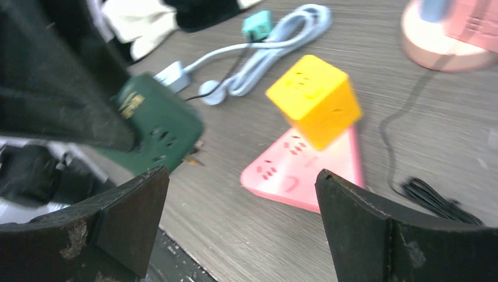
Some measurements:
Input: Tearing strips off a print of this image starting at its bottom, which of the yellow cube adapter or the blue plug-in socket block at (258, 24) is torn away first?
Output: The yellow cube adapter
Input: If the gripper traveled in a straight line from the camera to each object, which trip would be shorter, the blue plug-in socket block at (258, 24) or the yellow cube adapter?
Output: The yellow cube adapter
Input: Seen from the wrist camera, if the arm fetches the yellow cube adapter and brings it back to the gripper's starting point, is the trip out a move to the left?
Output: No
